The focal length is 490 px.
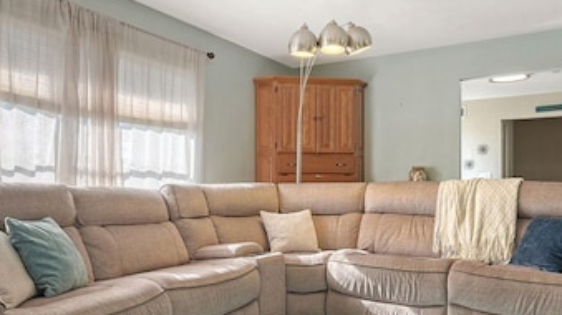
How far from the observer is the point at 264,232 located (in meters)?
3.98

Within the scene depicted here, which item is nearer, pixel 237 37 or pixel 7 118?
pixel 7 118

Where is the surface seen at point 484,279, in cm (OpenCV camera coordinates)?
(117, 71, 284)

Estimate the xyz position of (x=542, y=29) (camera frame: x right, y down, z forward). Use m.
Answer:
(2.36, -1.15, 4.62)

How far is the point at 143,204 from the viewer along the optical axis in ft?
10.6

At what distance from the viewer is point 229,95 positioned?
192 inches

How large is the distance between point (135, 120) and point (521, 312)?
2.86 meters

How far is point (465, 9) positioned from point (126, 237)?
315cm

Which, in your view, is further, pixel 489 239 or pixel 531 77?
pixel 531 77

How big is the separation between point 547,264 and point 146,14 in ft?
10.9

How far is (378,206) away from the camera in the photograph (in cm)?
406

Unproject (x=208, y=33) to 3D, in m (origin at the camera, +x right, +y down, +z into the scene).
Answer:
(-0.69, -1.14, 4.60)

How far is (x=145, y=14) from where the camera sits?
153 inches

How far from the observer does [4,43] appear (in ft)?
9.25

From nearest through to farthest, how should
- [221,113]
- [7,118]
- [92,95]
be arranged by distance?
1. [7,118]
2. [92,95]
3. [221,113]

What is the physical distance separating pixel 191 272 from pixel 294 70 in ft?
12.1

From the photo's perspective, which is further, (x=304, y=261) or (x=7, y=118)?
(x=304, y=261)

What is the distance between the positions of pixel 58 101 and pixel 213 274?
1.51 meters

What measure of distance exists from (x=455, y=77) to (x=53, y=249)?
13.7ft

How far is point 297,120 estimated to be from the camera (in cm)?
512

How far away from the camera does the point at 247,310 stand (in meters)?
2.93

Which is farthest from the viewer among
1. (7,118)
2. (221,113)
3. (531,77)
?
(531,77)

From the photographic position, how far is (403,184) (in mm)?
4031
